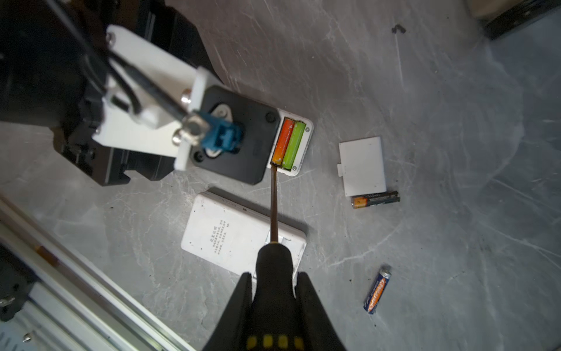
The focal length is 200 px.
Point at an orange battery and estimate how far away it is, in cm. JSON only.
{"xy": [282, 139], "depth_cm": 18.8}
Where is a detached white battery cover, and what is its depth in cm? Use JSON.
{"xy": [362, 165], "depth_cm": 19.1}
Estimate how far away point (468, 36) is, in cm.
17.9
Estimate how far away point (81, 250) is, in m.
0.238
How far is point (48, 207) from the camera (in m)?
0.240
